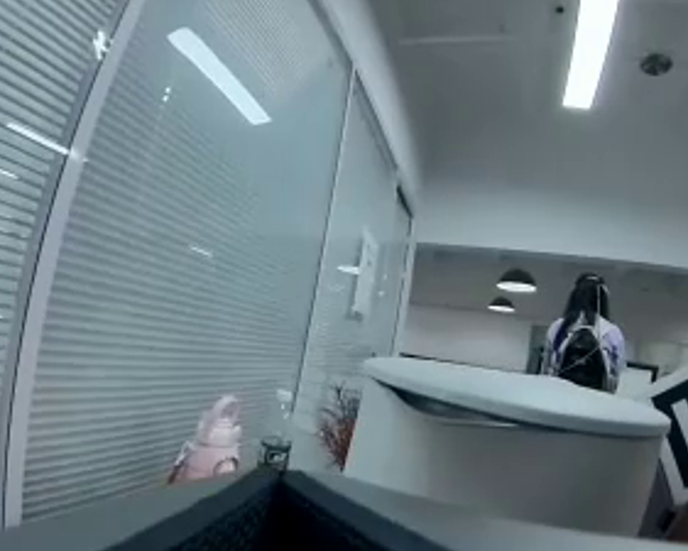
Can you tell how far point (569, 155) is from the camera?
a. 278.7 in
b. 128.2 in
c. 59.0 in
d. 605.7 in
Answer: b. 128.2 in
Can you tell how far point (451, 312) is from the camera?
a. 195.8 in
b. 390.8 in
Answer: a. 195.8 in
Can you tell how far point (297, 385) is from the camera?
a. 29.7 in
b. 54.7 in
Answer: b. 54.7 in
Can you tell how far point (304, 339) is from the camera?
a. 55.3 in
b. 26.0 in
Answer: a. 55.3 in
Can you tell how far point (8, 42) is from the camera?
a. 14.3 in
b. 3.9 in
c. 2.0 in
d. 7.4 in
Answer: a. 14.3 in
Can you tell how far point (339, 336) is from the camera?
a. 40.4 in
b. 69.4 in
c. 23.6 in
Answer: b. 69.4 in
